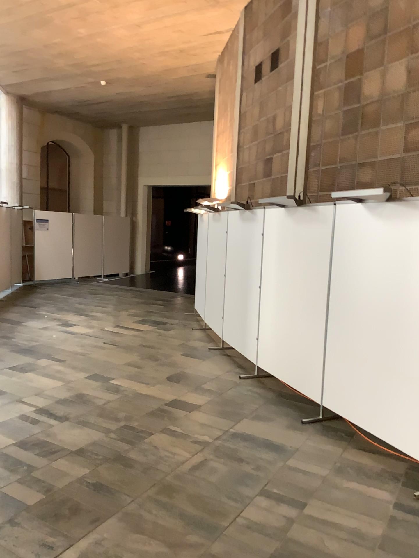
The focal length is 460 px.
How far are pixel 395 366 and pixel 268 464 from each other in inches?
45.9

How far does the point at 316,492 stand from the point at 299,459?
412 mm

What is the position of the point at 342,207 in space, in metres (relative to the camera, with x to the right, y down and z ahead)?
(1.13, -0.56, 3.92)

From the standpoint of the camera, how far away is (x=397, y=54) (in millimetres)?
3705

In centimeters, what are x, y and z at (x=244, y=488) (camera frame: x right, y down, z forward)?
(23, 141, 302)

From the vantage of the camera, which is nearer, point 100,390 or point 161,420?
point 161,420

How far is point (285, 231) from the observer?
473 cm

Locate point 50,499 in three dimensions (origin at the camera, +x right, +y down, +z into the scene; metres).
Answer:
(-0.96, 1.37, 2.80)

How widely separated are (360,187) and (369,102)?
0.72m

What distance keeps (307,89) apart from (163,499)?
403cm

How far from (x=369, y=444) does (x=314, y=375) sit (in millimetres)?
813

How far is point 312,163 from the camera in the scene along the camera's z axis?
4.74 meters

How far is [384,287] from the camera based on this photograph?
3.48 metres

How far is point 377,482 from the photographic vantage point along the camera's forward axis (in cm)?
313

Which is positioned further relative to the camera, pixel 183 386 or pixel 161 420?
pixel 183 386

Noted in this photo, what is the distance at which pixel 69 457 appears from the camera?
130 inches

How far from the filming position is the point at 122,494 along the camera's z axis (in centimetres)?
288

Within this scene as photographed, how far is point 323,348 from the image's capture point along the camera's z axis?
13.6 feet

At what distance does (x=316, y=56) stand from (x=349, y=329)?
278 cm

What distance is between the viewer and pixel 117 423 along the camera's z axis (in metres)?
3.89
